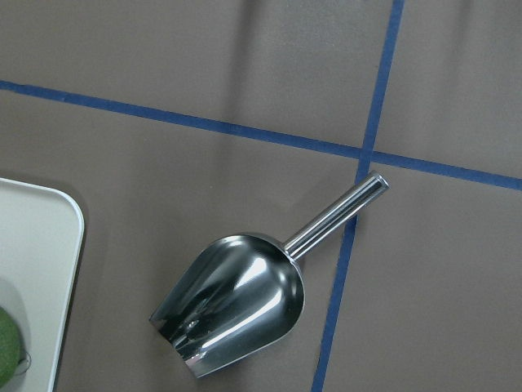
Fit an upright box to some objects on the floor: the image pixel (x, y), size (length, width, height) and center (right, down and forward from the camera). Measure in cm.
metal scoop: [243, 293]; [22.7, 9.7, 5.3]; [0.9, 6.7, 31.9] cm

